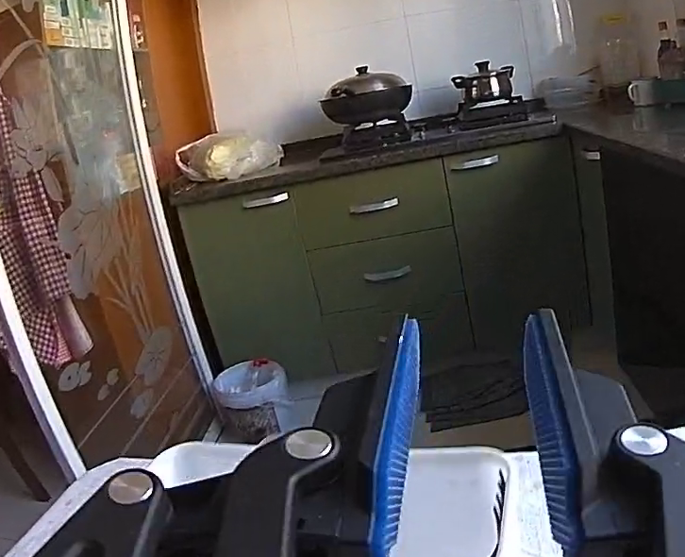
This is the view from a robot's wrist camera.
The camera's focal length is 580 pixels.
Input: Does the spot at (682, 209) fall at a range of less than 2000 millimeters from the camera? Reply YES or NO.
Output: YES
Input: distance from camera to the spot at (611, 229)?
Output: roughly 55.0 inches
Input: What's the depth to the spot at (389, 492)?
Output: roughly 3.2 inches
